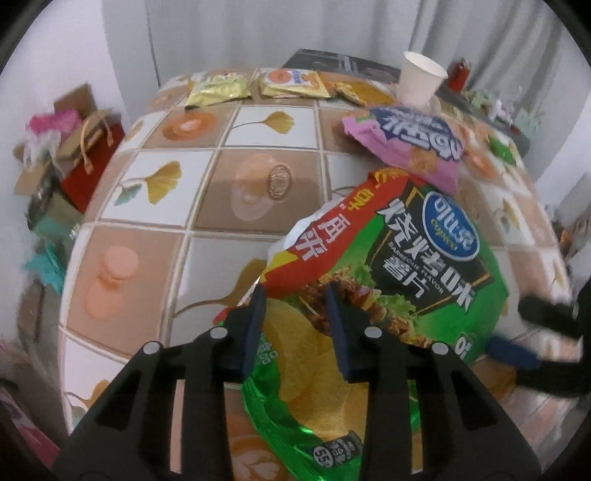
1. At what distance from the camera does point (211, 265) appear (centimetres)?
About 13.8 cm
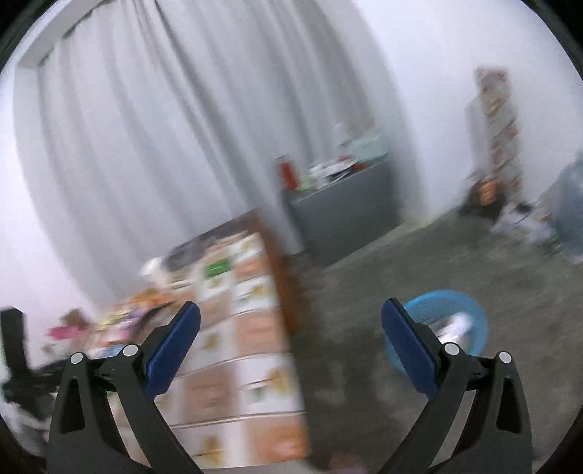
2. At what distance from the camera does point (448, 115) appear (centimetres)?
About 87.0 cm
